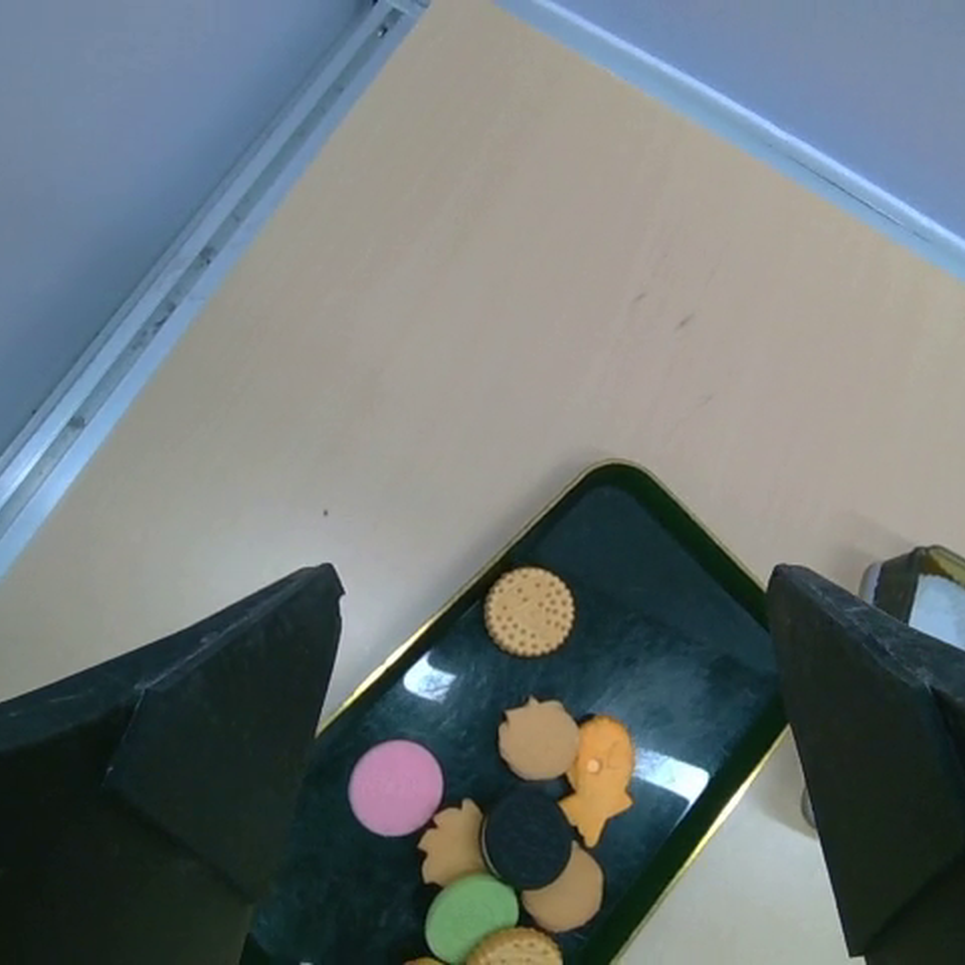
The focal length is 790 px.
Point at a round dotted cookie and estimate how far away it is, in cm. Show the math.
Position in the image: (527, 604)
Endpoints: (529, 567), (529, 656)
Apparent size = 656 - 567 = 89 px
Actual size ≈ 4.7 cm
Depth = focal length * actual size / apparent size = 790 * 4.7 / 89 = 41.7 cm
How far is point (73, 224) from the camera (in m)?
0.38
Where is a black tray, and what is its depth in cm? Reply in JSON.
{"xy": [666, 654], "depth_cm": 44.8}
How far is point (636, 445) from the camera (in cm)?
48.4
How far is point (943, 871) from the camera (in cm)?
7.8
